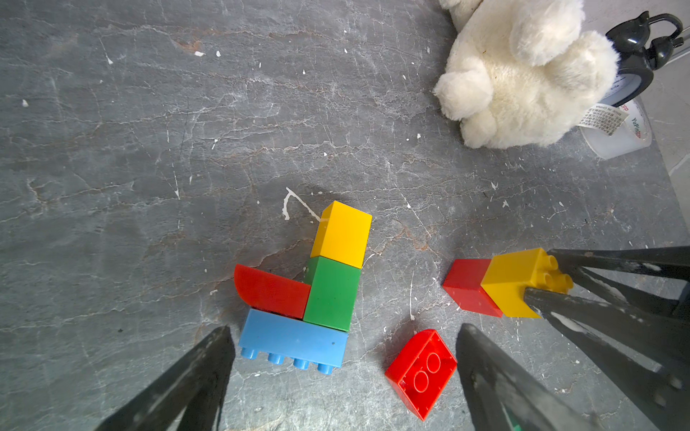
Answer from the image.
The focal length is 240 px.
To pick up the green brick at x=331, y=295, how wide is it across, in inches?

Approximately 1.2 in.

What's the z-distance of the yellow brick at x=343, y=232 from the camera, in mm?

The depth is 171 mm.

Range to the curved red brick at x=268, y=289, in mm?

About 146 mm from the camera.

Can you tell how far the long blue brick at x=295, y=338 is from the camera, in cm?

The camera is 14.5 cm from the long blue brick at x=295, y=338.

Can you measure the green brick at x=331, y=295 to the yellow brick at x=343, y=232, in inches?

1.6 in or so.

